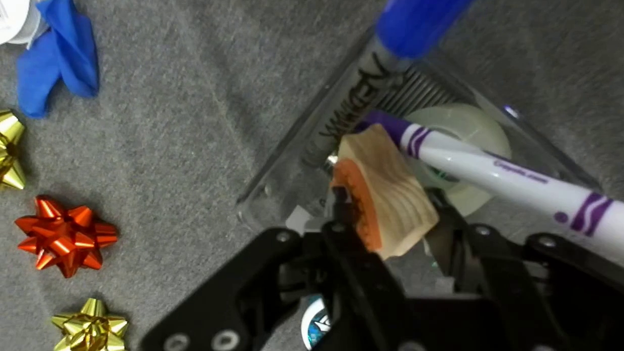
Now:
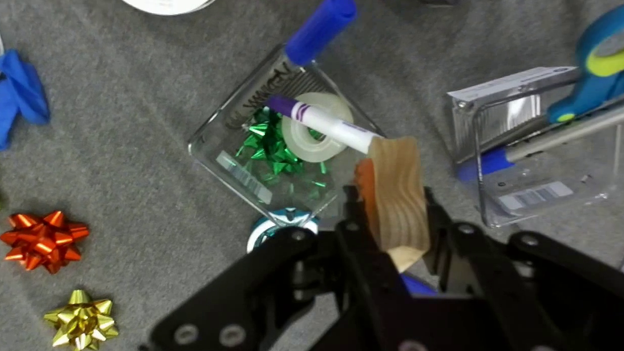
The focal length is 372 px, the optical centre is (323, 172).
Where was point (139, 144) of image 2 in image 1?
[197, 149]
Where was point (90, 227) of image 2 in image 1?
[121, 232]
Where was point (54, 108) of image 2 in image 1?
[105, 79]
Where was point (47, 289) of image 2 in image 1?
[64, 286]
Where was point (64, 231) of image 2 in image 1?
[87, 233]
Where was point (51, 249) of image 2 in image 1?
[69, 250]
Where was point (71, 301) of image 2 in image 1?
[84, 310]
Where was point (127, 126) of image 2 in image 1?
[187, 122]
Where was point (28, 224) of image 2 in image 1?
[50, 214]
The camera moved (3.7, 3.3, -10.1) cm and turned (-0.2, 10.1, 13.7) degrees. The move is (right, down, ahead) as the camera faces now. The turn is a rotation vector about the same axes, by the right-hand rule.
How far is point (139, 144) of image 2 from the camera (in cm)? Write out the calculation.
In image 1: (197, 149)
Lens distortion: small
Without the rotation = (197, 149) rotated by (0.2, -10.1, -13.7) degrees = (117, 187)
Parallax in y = 187 − 144 = 43 px
Pixels from centre = 187 − 172 = 15 px
Depth = (focal length × move down − pixels from centre × move ahead) / parallax = (372 × 3.3 − 15 × (-10.1)) / 43 = (1227.6 − (-151.5)) / 43 = 1379.1 / 43 = 32.1 cm
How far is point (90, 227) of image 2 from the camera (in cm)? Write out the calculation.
In image 1: (121, 232)
Lens distortion: small
Without the rotation = (121, 232) rotated by (0.2, -10.1, -13.7) degrees = (50, 298)
Parallax in y = 298 − 227 = 71 px
Pixels from centre = 298 − 172 = 126 px
Depth = (focal length × move down − pixels from centre × move ahead) / parallax = (372 × 3.3 − 126 × (-10.1)) / 71 = (1227.6 − (-1272.6)) / 71 = 2500.2 / 71 = 35.2 cm
